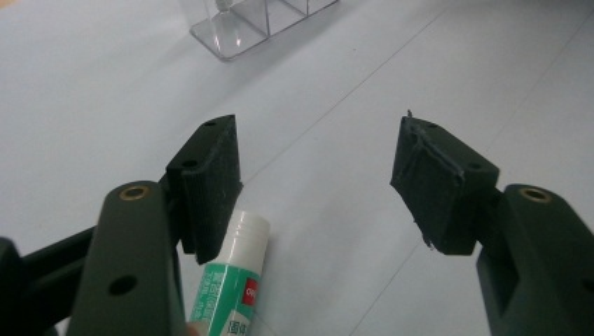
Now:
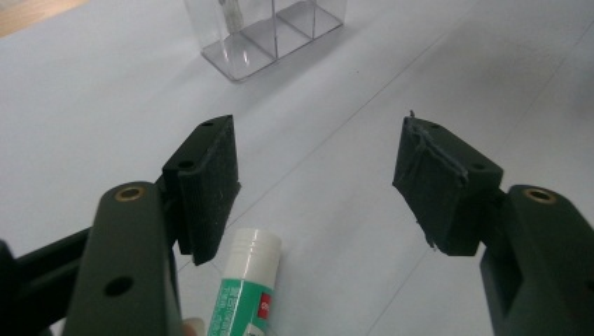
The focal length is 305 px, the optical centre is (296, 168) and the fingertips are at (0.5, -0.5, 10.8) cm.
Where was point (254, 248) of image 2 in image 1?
[241, 232]
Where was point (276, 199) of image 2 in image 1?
[266, 181]
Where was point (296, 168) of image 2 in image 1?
[287, 149]
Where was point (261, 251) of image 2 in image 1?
[248, 234]
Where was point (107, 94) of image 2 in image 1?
[90, 75]
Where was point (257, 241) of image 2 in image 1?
[243, 224]
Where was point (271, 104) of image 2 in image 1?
[262, 83]
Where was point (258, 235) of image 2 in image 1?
[245, 218]
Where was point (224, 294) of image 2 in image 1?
[207, 280]
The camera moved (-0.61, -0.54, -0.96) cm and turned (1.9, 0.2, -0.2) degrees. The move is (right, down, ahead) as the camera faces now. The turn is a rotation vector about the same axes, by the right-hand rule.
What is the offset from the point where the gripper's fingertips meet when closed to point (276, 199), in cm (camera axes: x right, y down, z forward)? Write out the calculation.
Match in image 1: (266, 181)
Lens distortion: small
Corrected for the turn = (266, 181) rotated by (-1.9, -0.2, 0.2) degrees = (265, 191)
Shift in x = 265 - 276 = -11 px
Pixels from centre = 265 - 296 = -31 px
Depth = (focal length · move right - pixels from centre · move ahead) / shift = (305 · (-0.61) - (-31) · (-0.96)) / (-11) = (-186.05 - 29.76) / (-11) = -215.81 / (-11) = 19.6 cm
Right of the camera = (x - centre x) · depth / focal length = (276 - 296) · 19.6 / 305 = -1.3 cm
Down from the camera = (y - centre y) · depth / focal length = (199 - 168) · 19.6 / 305 = 2.0 cm
From the fingertips = (right, down, depth) - fingertips = (-1.3, 2.0, 19.6) - (0.5, -0.5, 10.8) = (-1.8, 2.5, 8.8) cm
Is that point where the fingertips would close? no
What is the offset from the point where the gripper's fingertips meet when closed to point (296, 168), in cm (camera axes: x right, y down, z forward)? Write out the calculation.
Match in image 1: (287, 149)
Lens distortion: small
Corrected for the turn = (287, 149) rotated by (-1.9, -0.2, 0.2) degrees = (286, 159)
Shift in x = 286 - 296 = -10 px
Pixels from centre = 286 - 296 = -10 px
Depth = (focal length · move right - pixels from centre · move ahead) / shift = (305 · (-0.61) - (-10) · (-0.96)) / (-10) = (-186.05 - 9.6) / (-10) = -195.65 / (-10) = 19.6 cm
Right of the camera = (x - centre x) · depth / focal length = (296 - 296) · 19.6 / 305 = 0.0 cm
Down from the camera = (y - centre y) · depth / focal length = (168 - 168) · 19.6 / 305 = 0.0 cm
From the fingertips = (right, down, depth) - fingertips = (0.0, 0.0, 19.6) - (0.5, -0.5, 10.8) = (-0.5, 0.5, 8.8) cm
Is that point where the fingertips would close? no
